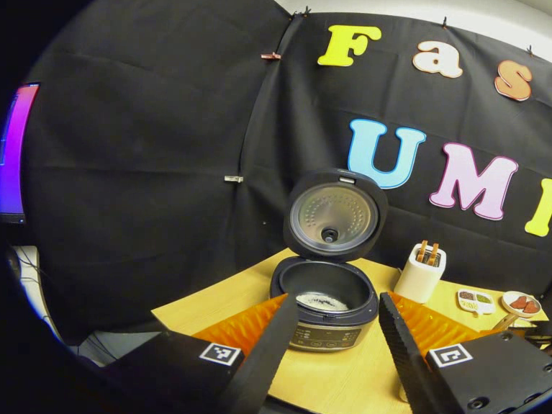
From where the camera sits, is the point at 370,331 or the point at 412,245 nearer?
the point at 370,331

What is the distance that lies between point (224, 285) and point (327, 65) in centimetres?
116.0

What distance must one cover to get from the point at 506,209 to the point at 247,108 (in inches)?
52.49

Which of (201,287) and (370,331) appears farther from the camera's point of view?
(201,287)

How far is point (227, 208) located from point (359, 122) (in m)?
0.80

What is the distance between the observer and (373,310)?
38.4 centimetres

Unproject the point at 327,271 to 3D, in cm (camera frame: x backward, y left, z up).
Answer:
(-54.6, -12.0, -18.6)

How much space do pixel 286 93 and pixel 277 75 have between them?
15.2 centimetres

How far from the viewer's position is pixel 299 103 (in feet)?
3.34

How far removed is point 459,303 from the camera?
1.759 feet

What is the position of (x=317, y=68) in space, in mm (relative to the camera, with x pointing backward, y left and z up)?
(-955, -162, 788)

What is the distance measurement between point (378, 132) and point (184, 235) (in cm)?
100.4

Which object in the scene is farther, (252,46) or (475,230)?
(252,46)

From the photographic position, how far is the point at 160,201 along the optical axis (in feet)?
2.80

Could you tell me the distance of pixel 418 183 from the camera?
80.9 cm

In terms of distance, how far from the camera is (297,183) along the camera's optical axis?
1.631ft

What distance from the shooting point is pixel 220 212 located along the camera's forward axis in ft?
3.74

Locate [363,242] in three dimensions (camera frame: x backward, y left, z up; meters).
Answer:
(-0.528, -0.209, -0.101)

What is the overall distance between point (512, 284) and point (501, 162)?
0.69m

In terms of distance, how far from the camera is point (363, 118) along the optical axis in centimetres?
88.6

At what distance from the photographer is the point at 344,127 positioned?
3.091 feet
